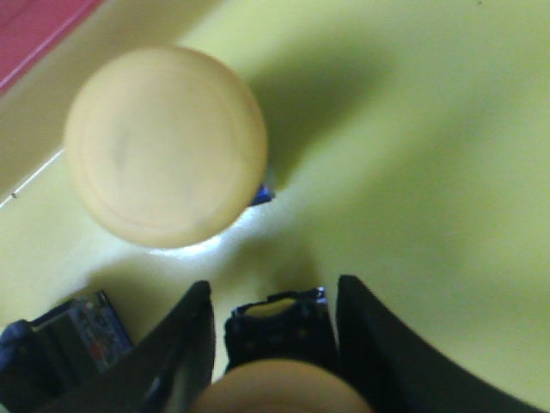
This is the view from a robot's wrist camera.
the spot at pixel column 210, row 263 observed depth (inches)	6.1
the spot at pixel column 79, row 75 depth from viewpoint (inches)	5.5
the spot at pixel column 105, row 34 distance from lens (inches)	5.2
the spot at pixel column 364, row 351 camera distance (inches)	3.5
Euclidean distance the spot at pixel column 19, row 175 to the spot at pixel column 364, row 351 (inches)	5.5
camera range to the spot at pixel column 425, row 267 (inches)	5.8
